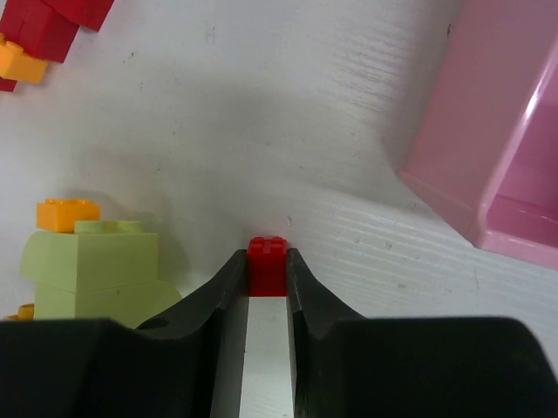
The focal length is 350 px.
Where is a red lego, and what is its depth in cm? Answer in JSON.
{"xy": [266, 254], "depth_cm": 13.4}
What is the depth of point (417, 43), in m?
0.126
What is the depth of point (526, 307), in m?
0.149
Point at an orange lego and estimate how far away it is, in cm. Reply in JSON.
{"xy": [57, 213], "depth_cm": 12.3}
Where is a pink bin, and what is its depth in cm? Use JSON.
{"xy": [481, 165], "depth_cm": 7.4}
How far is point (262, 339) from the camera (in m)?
0.041
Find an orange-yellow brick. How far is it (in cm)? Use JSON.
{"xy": [20, 67], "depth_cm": 12.5}
